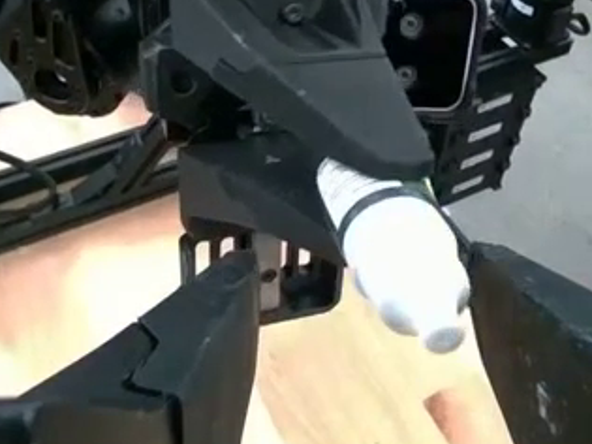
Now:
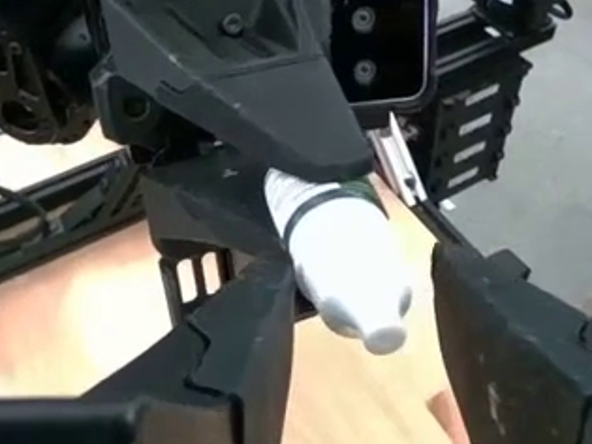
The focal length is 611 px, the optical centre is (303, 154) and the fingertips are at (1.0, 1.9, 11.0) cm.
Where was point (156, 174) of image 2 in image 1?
[196, 151]
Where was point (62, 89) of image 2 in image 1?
[98, 61]
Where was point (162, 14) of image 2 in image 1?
out of view
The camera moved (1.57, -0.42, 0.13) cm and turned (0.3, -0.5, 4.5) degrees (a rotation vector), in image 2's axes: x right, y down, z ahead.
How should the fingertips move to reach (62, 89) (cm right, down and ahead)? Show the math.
Same point in image 1: (98, 61)
Lens distortion: small
Without the rotation = (98, 61) rotated by (-0.3, 0.5, -4.5) degrees = (98, 81)
Disparity in x = 98 - 62 = 36 px
Pixels from centre = 98 - 303 = -205 px
Depth = (focal length * move right - pixels from centre * move ahead) / disparity = (611 * 1.57 - (-205) * 0.13) / 36 = (959.27 - (-26.65)) / 36 = 985.92 / 36 = 27.4 cm
Right of the camera = (x - centre x) * depth / focal length = (62 - 303) * 27.4 / 611 = -10.8 cm
Down from the camera = (y - centre y) * depth / focal length = (89 - 154) * 27.4 / 611 = -2.9 cm
From the fingertips = (right, down, depth) - fingertips = (-10.8, -2.9, 27.4) - (1.0, 1.9, 11.0) = (-11.8, -4.8, 16.4) cm
Between the fingers? no
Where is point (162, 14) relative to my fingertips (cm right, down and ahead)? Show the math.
Same point in image 1: out of view, so can't triangulate
Estimated depth: about 13.1 cm
Right of the camera = (x - centre x) * depth / focal length = (162 - 303) * 13.1 / 611 = -3.0 cm
Down from the camera = (y - centre y) * depth / focal length = (14 - 154) * 13.1 / 611 = -3.0 cm
From the fingertips = (right, down, depth) - fingertips = (-3.0, -3.0, 13.1) - (1.0, 1.9, 11.0) = (-4.0, -4.9, 2.1) cm
Between the fingers? no
